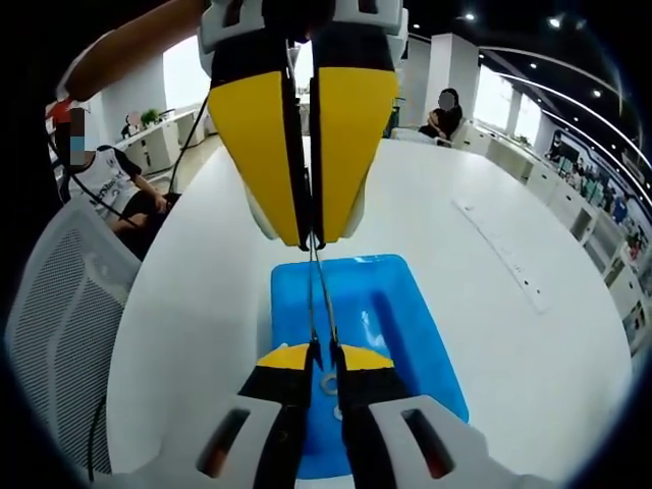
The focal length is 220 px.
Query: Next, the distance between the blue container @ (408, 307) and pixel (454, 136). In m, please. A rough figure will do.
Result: 2.45 metres
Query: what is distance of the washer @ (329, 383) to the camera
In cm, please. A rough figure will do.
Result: 16 centimetres
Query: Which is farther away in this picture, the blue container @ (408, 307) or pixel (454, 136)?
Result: pixel (454, 136)
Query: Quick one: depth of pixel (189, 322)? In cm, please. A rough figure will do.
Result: 19 centimetres
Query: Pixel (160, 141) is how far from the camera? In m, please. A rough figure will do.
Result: 2.19 metres
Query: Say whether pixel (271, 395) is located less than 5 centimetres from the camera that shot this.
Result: no
